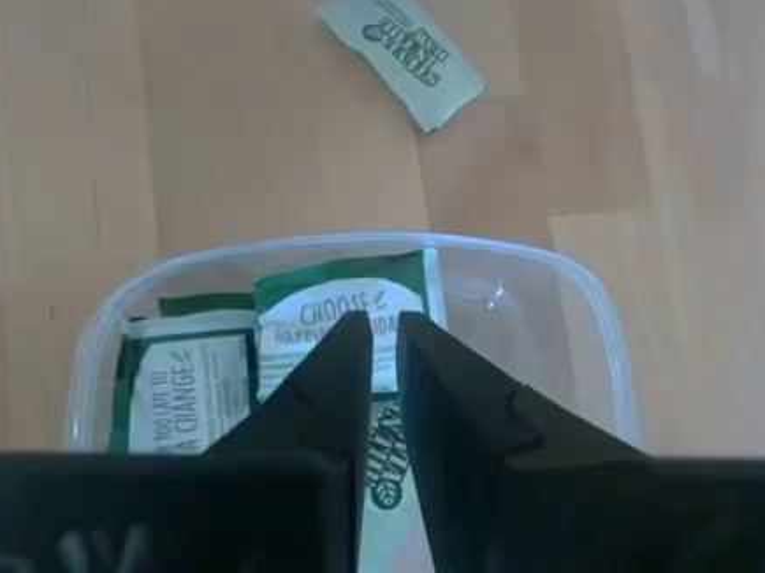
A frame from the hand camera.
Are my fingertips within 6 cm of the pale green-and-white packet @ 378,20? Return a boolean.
false
